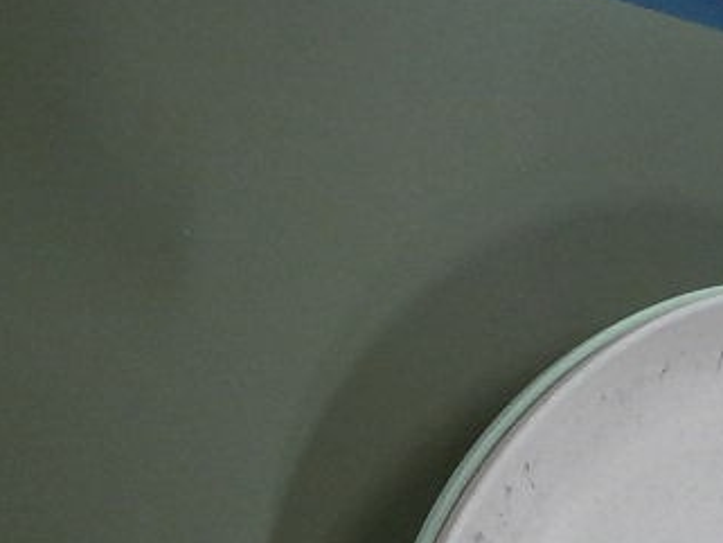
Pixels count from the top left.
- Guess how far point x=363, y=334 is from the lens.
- 264 millimetres.
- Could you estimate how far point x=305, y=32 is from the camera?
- 256 millimetres.
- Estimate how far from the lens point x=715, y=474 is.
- 284 millimetres.
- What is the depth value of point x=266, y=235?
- 255 millimetres.
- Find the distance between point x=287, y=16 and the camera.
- 255 millimetres.
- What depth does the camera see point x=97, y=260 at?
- 244 millimetres.
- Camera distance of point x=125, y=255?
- 246 millimetres.
